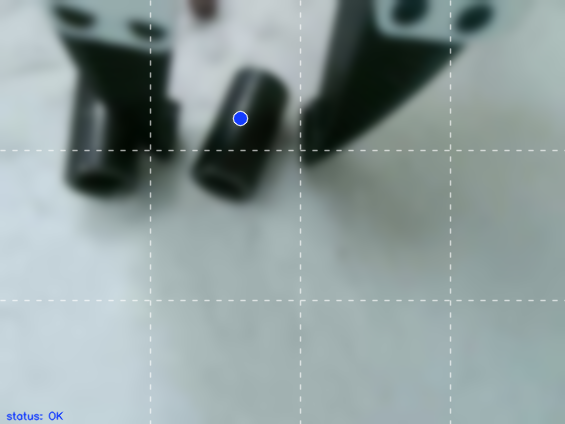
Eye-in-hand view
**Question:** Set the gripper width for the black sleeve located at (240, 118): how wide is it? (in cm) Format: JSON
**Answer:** {"answer_cm": 1.9}

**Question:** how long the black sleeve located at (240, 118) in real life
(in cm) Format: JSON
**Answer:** {"answer_cm": 4.0}

